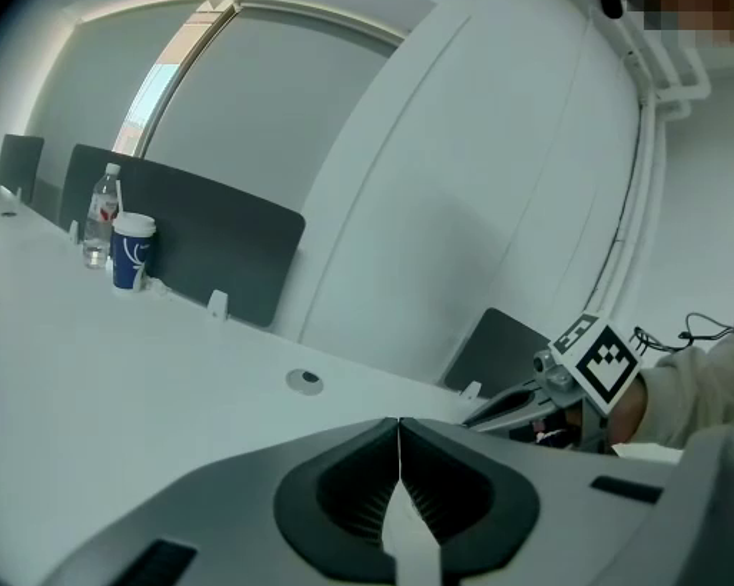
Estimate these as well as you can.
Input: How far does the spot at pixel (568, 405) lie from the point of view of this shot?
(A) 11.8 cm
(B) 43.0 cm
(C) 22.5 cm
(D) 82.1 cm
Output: (A)
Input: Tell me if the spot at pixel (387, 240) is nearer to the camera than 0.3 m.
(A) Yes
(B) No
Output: (B)
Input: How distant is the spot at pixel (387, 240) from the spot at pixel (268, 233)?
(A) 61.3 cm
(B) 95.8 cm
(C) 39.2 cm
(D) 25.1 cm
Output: (D)
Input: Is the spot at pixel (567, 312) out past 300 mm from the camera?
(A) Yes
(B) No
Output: (A)
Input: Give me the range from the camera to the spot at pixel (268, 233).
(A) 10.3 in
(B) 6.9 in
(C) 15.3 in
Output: (C)
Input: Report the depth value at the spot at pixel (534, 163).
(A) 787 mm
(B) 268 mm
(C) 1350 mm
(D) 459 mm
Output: (D)
